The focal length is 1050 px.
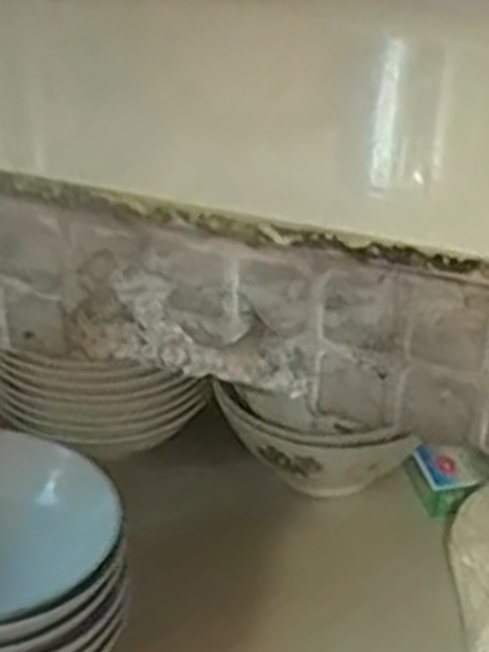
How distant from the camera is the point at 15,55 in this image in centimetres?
52.2

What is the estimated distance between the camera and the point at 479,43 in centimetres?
57.1

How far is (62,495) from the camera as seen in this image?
59.8cm

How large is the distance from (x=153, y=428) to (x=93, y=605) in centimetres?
23.4

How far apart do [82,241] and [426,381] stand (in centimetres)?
11.5

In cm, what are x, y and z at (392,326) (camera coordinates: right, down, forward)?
(4.4, 0.1, 31.3)

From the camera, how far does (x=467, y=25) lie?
0.566 m

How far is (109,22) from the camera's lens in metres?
0.525

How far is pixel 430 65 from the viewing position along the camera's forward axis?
58.8 centimetres

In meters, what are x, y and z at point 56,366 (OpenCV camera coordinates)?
(-0.124, 0.028, 0.707)

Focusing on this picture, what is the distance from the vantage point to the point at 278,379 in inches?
13.61

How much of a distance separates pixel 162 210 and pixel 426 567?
0.519 meters

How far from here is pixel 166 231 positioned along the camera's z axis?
1.053 ft

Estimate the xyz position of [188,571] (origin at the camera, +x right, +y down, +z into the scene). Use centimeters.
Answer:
(-4.3, 18.8, 79.3)

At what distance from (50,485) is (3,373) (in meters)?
0.149

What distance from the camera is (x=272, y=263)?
1.035ft
